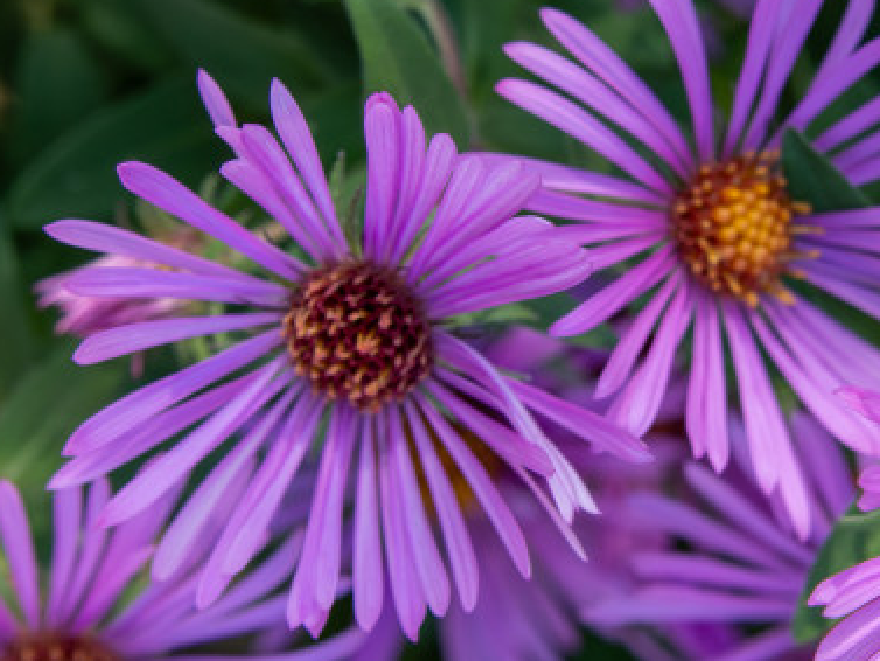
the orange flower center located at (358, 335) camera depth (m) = 0.164
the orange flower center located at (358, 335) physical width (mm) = 10
